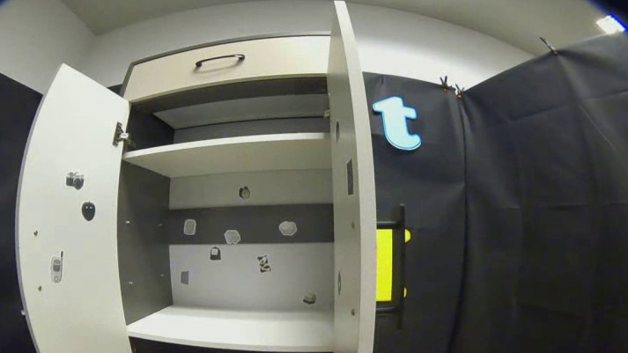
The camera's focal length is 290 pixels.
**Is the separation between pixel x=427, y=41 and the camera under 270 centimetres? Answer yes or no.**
Yes

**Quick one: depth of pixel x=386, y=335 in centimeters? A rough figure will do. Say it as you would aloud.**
Eighty-nine centimetres

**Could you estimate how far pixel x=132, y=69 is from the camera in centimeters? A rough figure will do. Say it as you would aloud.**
Sixty-three centimetres

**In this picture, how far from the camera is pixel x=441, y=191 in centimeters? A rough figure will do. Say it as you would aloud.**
One hundred eight centimetres

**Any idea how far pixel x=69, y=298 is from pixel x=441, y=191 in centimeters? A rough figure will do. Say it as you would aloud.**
One hundred twenty-five centimetres

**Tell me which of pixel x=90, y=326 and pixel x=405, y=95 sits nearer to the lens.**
Pixel x=90, y=326

